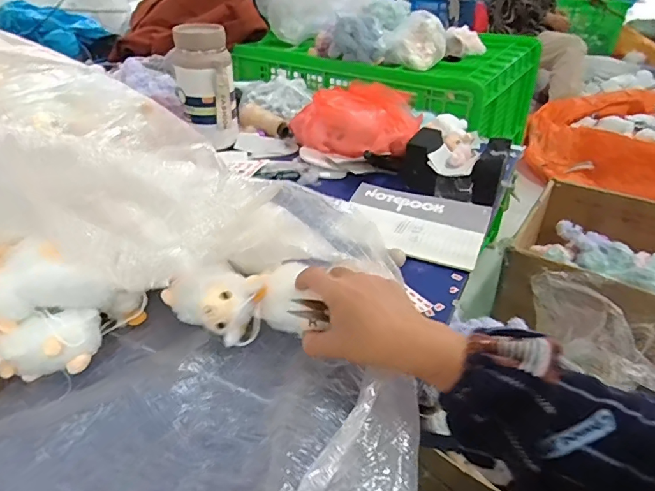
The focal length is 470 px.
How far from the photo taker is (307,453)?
1.123ft

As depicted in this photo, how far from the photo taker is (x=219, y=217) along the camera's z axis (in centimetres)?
44.7

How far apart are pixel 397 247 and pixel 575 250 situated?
2.922 ft

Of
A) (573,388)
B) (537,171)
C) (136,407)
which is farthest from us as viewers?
(537,171)

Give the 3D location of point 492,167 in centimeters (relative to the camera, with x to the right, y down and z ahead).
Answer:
(24.5, -11.6, 69.5)

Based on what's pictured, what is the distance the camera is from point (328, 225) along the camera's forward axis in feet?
1.591

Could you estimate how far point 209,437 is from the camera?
38.3 centimetres

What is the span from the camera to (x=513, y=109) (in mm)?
1200

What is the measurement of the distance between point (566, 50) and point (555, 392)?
2.428 meters

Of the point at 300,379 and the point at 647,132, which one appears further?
the point at 647,132

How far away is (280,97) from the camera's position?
100.0 cm

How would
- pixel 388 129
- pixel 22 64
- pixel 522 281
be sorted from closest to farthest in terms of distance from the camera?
pixel 22 64 < pixel 388 129 < pixel 522 281

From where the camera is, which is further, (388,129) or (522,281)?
(522,281)

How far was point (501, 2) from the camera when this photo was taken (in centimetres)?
232.8

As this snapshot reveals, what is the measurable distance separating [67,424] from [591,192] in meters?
1.383

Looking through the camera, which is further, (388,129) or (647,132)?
(647,132)

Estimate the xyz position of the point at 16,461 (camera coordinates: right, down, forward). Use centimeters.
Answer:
(-23.2, 16.1, 36.2)

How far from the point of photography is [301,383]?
0.402 m

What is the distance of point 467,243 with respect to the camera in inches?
24.27

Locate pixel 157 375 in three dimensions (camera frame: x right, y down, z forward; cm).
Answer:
(-14.8, 11.3, 41.8)

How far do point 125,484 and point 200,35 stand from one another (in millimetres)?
670

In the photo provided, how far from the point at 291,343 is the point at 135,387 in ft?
0.475

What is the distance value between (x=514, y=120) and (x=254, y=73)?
684 mm
